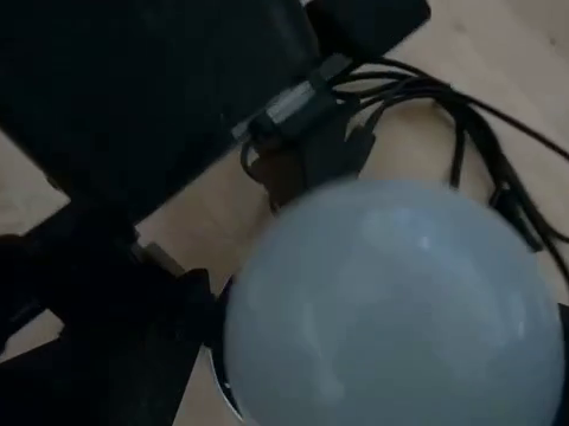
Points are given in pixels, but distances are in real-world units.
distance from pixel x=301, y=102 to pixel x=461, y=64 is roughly 18.7 cm
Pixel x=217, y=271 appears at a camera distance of 20.9 cm.
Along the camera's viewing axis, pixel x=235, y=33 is 5.6 cm out.
